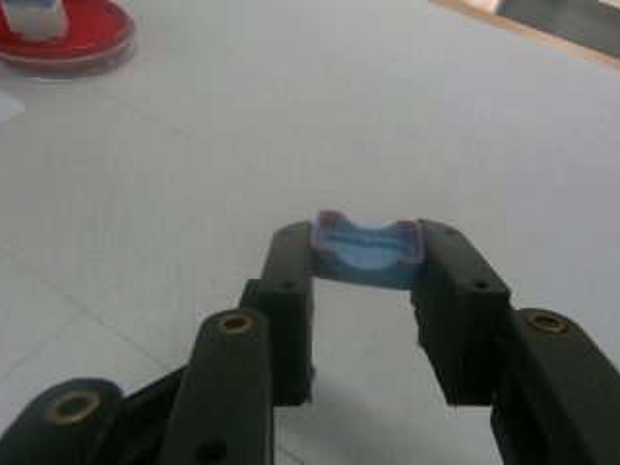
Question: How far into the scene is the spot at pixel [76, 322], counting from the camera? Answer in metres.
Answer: 0.140 metres.

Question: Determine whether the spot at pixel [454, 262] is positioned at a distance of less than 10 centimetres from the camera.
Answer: Yep.

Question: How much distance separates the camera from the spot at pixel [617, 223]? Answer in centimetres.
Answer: 21.2 centimetres.

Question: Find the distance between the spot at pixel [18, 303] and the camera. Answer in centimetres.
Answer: 14.2 centimetres.

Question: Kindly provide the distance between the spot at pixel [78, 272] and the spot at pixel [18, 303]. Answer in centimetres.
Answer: 2.0 centimetres.

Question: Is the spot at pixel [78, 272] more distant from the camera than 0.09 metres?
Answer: Yep.

